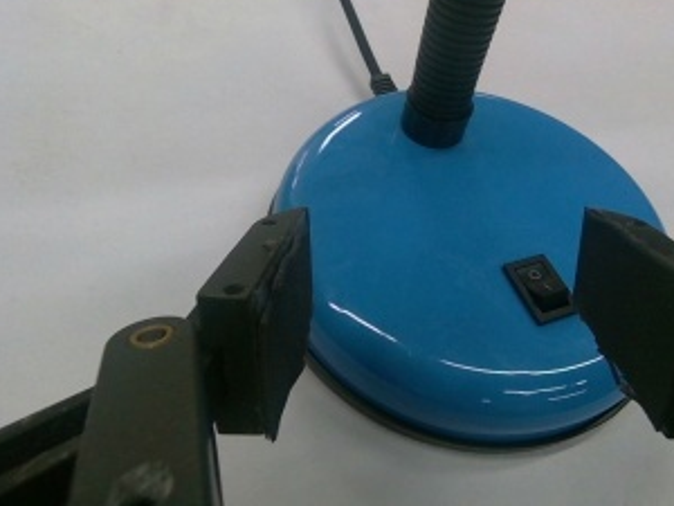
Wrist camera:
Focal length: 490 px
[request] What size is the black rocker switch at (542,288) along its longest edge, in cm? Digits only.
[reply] 1.9
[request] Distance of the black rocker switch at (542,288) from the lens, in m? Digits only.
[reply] 0.139
